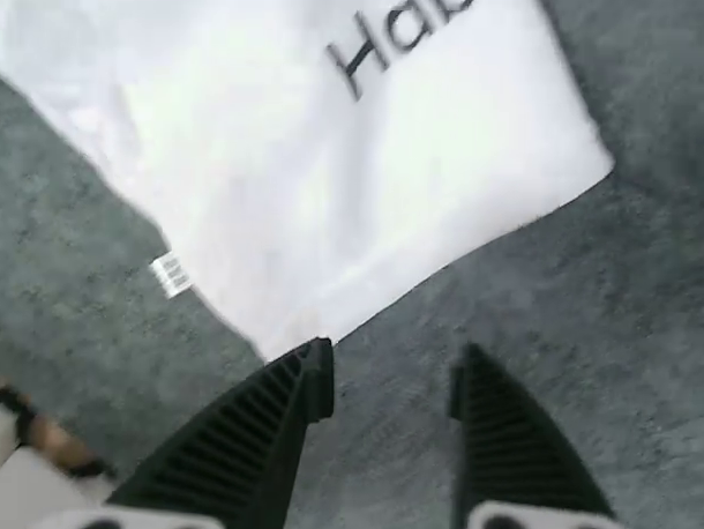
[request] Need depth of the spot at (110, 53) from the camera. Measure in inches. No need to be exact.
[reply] around 7in
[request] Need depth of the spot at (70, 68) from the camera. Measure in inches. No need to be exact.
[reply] around 7in
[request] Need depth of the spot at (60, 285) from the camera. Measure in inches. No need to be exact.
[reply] around 8in
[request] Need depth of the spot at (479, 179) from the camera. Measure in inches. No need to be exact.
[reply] around 7in
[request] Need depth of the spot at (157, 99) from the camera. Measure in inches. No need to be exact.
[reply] around 7in
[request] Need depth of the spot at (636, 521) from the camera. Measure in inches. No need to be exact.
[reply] around 10in
